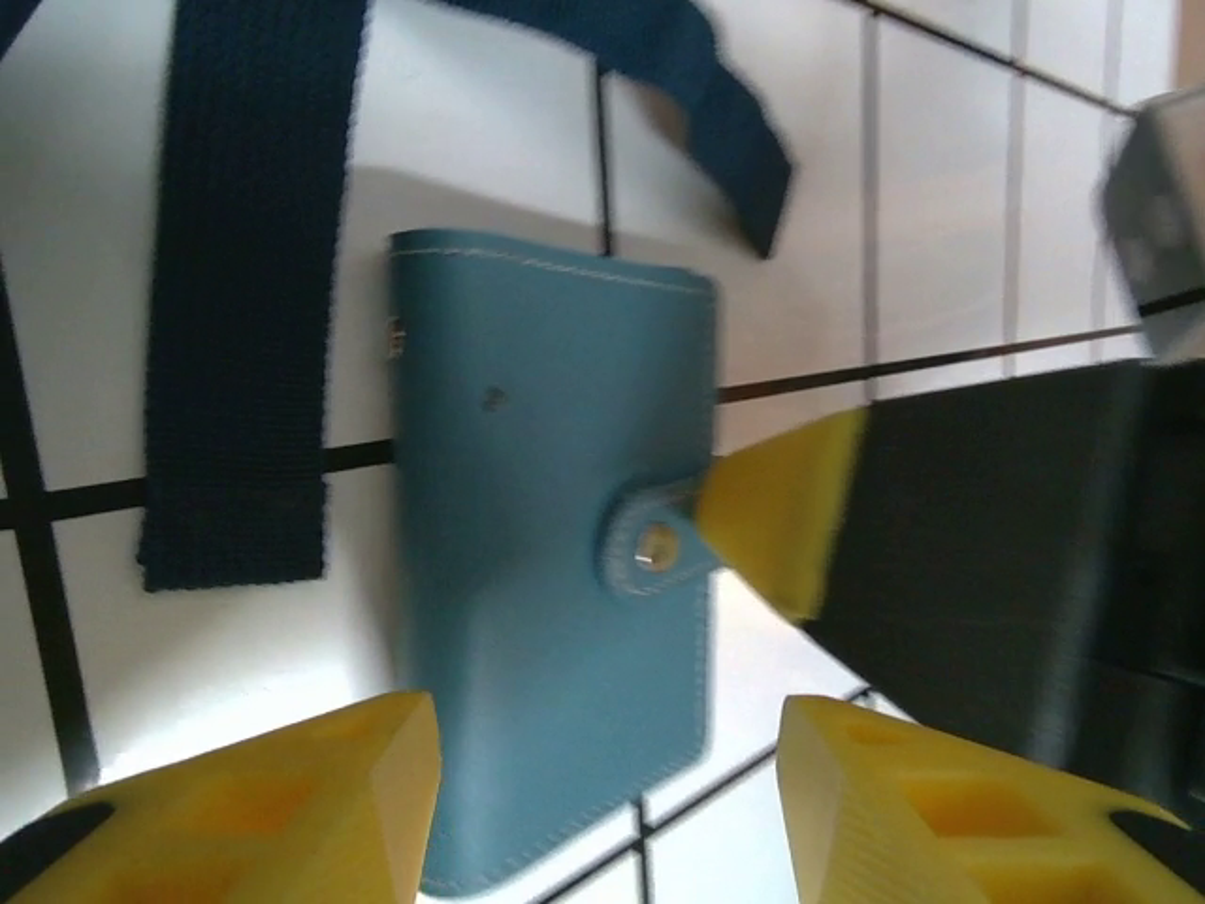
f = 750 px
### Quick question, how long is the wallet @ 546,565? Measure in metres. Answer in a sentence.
The span of the wallet @ 546,565 along its longest direction is 0.106 m.

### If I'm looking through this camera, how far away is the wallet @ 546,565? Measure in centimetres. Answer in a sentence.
The range from the camera to the wallet @ 546,565 is 12.8 cm.

